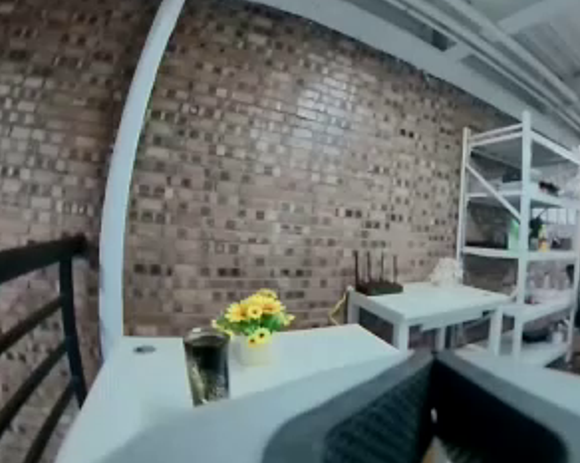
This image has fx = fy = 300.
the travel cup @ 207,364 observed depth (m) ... 0.51
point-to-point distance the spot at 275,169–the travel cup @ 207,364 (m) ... 1.26
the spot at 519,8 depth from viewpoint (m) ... 1.18
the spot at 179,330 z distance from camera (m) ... 1.56
